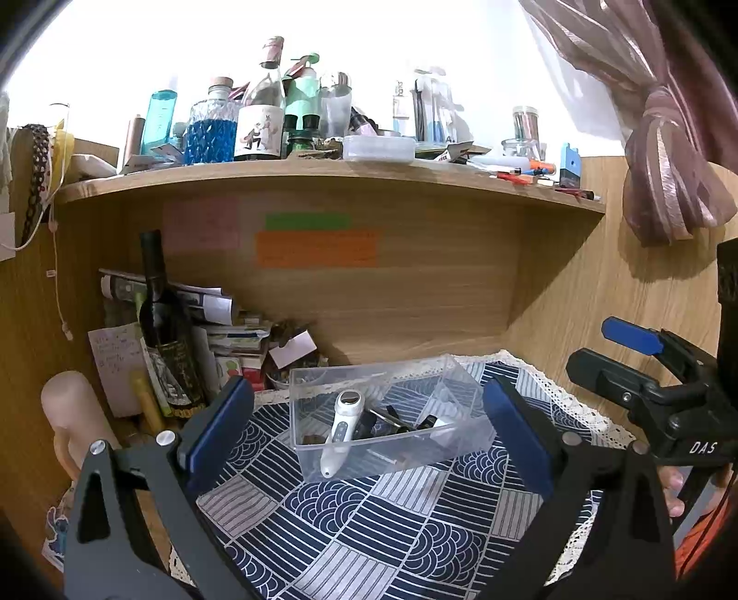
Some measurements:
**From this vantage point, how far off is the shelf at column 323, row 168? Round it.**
roughly 9 inches

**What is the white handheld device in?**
It is in a clear plastic container.

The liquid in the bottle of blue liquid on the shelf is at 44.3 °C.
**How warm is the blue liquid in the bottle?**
The blue liquid is at 44.3 °C.

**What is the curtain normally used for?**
Covering a window or blocking light.

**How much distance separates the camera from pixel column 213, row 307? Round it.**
roughly 13 inches

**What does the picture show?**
Black gripper jaws with blue pads face a wooden desk nook with a patterned cloth, a container of small items, and a cluttered curved shelf above.

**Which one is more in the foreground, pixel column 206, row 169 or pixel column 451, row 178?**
pixel column 206, row 169

